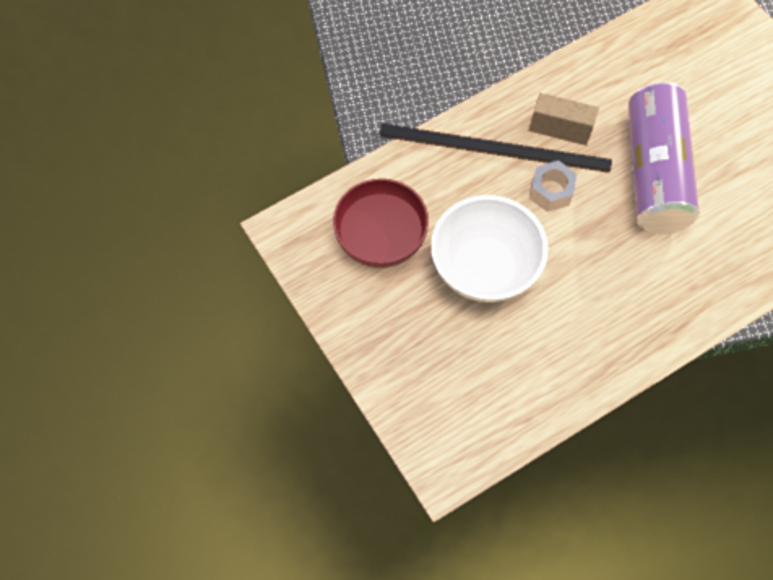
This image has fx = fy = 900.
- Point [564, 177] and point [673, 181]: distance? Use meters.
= 0.098
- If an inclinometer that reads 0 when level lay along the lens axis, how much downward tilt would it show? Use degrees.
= 65
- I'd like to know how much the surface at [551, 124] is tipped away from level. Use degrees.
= 89
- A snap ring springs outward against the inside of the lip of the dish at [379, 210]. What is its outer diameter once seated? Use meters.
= 0.083
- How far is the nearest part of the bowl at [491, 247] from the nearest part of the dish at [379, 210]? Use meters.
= 0.010
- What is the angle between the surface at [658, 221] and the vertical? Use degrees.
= 0
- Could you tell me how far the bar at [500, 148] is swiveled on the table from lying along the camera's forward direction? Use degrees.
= 80
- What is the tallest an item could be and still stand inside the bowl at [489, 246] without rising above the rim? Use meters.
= 0.037
